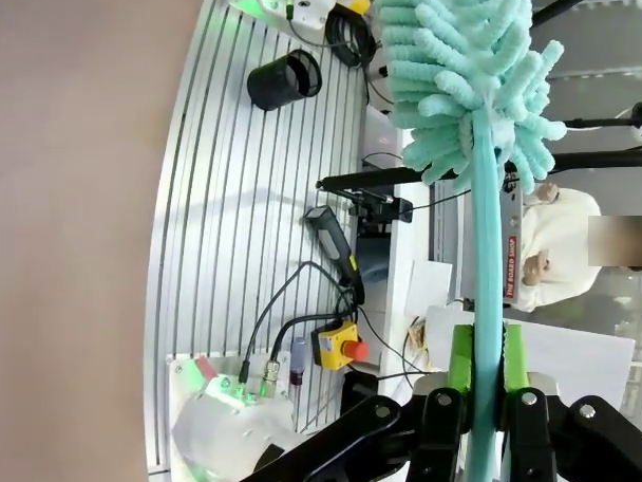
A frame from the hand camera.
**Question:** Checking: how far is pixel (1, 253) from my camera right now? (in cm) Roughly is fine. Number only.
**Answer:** 25

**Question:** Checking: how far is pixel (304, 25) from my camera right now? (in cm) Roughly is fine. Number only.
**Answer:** 60

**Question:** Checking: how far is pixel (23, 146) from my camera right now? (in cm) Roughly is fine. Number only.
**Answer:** 27

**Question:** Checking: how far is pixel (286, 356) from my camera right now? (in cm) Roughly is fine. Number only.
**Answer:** 54

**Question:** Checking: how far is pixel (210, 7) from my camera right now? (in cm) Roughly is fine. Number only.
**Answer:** 46

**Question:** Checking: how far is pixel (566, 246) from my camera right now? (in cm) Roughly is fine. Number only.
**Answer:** 101

